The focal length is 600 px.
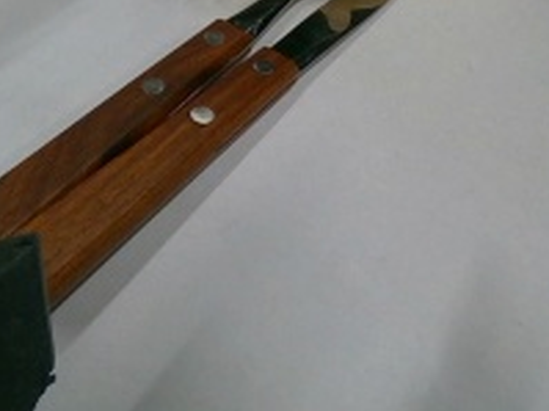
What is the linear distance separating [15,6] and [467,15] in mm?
152

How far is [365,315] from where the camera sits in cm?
13.5

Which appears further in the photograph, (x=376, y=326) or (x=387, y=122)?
(x=387, y=122)

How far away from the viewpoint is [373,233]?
149 mm

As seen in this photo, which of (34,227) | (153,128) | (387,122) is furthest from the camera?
(387,122)

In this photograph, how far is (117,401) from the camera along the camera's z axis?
11.8cm

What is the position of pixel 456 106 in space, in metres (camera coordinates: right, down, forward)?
(0.056, -0.030, 0.182)

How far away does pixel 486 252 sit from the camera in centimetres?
14.9

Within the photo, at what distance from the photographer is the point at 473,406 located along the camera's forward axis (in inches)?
4.89

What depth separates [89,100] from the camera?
168 millimetres

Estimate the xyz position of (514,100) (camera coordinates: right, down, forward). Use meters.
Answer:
(0.075, -0.033, 0.186)

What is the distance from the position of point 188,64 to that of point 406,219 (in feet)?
0.237

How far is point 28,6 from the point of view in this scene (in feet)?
0.625

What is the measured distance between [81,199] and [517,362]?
0.338 ft

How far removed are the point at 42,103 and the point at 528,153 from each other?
138mm

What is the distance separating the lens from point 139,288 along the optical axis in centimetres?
13.3

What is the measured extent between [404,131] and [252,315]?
0.075 m

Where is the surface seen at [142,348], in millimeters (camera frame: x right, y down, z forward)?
(-28, 30, 125)

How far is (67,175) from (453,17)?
5.73 inches

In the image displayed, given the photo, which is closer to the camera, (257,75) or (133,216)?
(133,216)

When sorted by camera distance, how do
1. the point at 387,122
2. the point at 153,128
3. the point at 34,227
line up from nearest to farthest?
the point at 34,227 → the point at 153,128 → the point at 387,122

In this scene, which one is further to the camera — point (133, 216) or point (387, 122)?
point (387, 122)

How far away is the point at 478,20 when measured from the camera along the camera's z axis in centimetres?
21.2
